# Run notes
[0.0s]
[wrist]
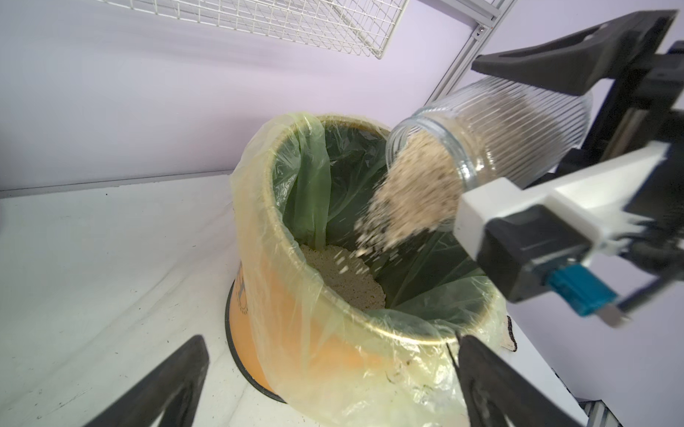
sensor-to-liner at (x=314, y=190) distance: 30 centimeters
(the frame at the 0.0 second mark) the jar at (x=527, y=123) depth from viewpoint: 14 centimeters
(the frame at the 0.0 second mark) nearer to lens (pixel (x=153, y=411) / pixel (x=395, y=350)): pixel (x=153, y=411)
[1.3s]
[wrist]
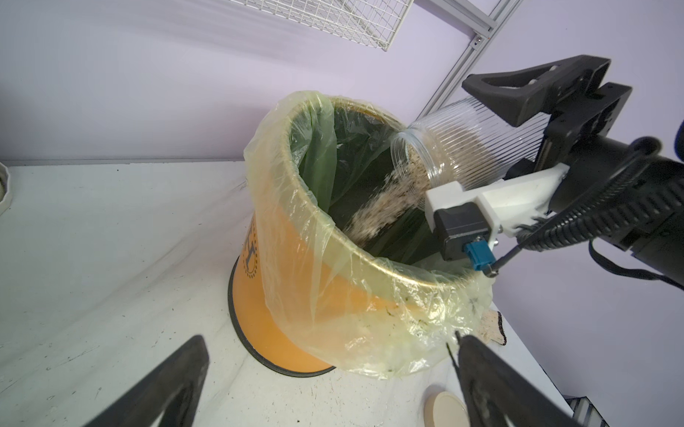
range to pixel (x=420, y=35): 54 centimeters
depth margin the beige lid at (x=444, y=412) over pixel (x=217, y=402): 11 centimeters
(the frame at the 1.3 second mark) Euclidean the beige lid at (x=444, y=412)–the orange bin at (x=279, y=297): 38 centimeters
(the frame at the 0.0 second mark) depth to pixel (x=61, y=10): 25 centimeters
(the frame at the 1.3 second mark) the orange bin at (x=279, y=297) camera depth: 19 centimeters
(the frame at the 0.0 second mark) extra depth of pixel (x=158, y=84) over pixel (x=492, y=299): 15 centimeters
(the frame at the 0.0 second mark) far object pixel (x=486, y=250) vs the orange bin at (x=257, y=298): the orange bin at (x=257, y=298)
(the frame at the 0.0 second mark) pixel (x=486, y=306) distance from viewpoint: 19 centimeters
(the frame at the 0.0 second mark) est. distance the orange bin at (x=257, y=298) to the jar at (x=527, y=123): 19 centimeters
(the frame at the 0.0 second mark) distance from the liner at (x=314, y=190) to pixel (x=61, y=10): 32 centimeters
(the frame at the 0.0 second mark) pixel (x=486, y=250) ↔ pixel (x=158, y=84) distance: 44 centimeters
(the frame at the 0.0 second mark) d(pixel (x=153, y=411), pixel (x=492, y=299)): 21 centimeters
